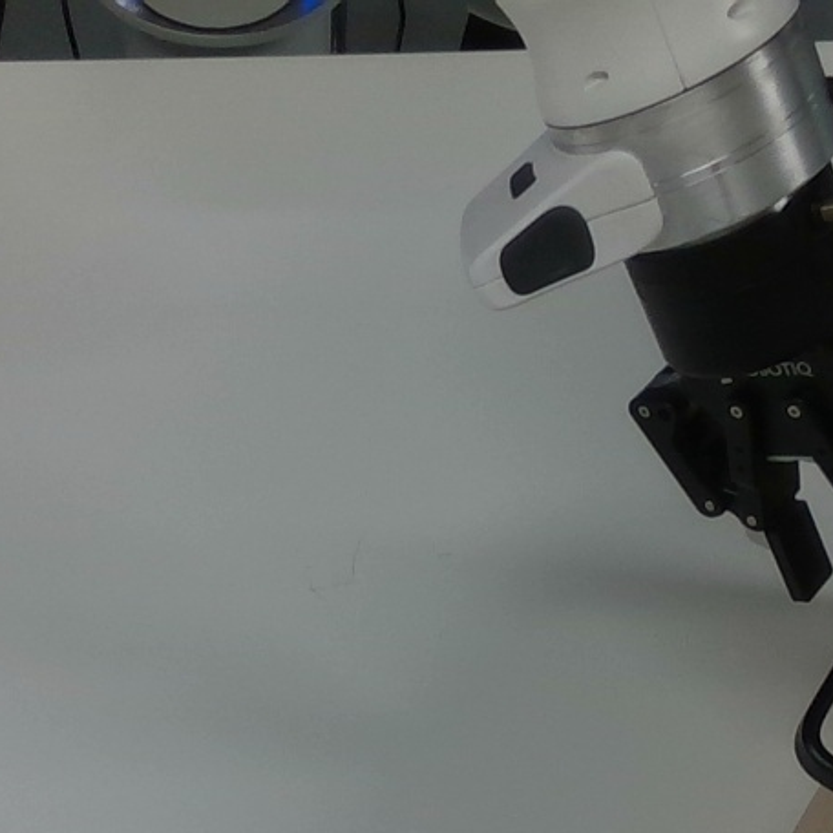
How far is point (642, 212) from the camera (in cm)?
52.2
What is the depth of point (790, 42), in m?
0.505
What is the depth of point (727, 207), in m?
0.517
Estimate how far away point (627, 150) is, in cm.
51.3
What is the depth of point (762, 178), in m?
0.514
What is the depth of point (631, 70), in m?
0.498
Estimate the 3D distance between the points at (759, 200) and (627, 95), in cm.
5.4
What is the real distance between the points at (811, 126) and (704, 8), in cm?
5.6
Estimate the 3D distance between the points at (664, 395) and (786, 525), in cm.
7.1
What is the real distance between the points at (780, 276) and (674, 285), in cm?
3.5
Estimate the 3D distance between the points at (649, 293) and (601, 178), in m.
0.056
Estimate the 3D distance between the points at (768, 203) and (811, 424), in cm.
8.4
